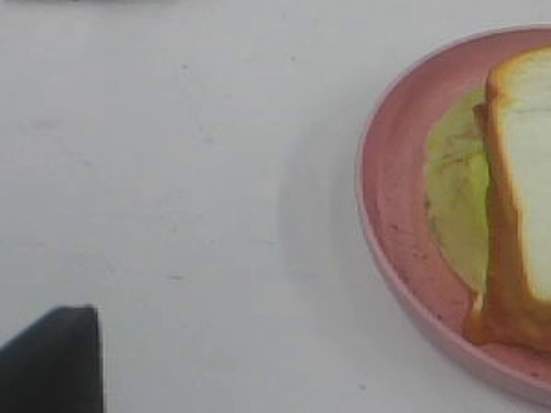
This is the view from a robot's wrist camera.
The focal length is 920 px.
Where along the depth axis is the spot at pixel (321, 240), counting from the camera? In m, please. ~0.427 meters.
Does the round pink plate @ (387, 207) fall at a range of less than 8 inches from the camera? No.
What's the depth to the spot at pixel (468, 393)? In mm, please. ~379 millimeters.
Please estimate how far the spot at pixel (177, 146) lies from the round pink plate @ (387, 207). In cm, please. ~11.2 centimeters.
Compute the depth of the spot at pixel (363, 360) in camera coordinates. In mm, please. ~391 millimeters.
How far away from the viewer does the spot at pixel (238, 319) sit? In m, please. ~0.405 meters.
